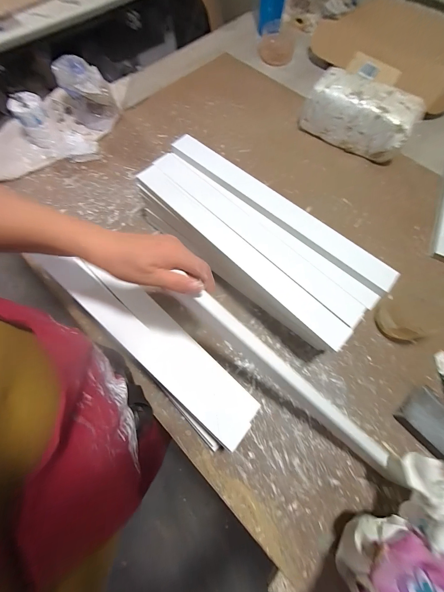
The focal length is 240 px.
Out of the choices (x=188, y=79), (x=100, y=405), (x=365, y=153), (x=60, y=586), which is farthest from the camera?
(x=188, y=79)

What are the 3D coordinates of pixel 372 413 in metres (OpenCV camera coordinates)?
(0.251, 0.196, 0.392)

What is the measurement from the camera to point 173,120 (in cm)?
64.5

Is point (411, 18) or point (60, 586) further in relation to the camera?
point (411, 18)

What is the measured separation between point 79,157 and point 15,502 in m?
0.688

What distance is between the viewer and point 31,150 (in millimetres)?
610

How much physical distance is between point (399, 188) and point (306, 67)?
50.4 centimetres

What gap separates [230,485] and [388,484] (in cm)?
23.6

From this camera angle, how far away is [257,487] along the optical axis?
348 mm

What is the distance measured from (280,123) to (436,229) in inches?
18.25

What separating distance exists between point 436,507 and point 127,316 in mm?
435

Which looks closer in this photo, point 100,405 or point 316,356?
point 100,405

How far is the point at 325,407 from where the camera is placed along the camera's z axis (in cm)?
29.5

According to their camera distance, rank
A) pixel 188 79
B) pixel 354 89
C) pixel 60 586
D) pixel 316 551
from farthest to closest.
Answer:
pixel 188 79, pixel 354 89, pixel 316 551, pixel 60 586

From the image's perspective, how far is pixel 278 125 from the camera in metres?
0.636

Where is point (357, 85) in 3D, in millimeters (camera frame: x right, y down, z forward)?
(301, -467, 522)

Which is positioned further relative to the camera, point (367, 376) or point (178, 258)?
point (367, 376)

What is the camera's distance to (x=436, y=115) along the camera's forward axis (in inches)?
24.69

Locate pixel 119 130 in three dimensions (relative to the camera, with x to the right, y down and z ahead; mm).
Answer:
(-283, -459, 651)

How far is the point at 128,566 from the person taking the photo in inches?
37.68

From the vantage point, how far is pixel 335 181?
1.864 feet

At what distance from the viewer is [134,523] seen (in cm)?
100.0

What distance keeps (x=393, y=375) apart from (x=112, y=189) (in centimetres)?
70.3
